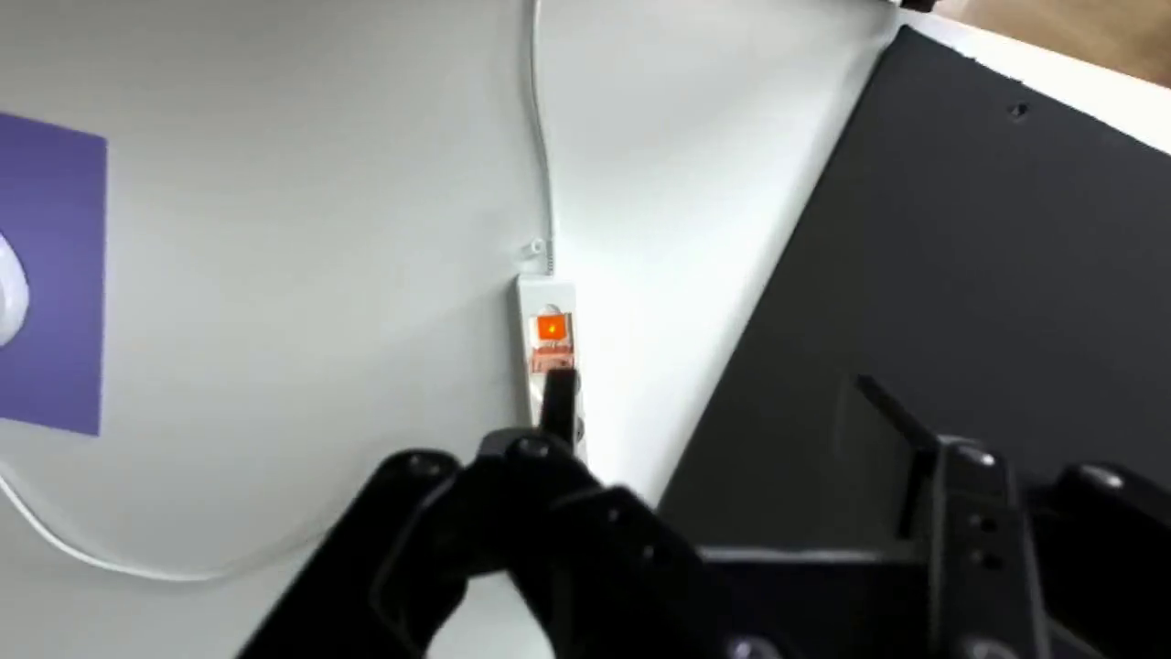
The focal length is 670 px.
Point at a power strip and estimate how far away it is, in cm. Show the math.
Pixel: (546, 296)
Edges: (523, 370), (580, 365)
Size in the image = sqrt((580 - 523)^2 + (370 - 365)^2) = 57 px
True size ≈ 4.7 cm
Depth = focal length * true size / size in the image = 670 * 4.7 / 57 = 55.2 cm
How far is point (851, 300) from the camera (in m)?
0.562
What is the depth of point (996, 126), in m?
0.518
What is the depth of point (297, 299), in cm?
55.0
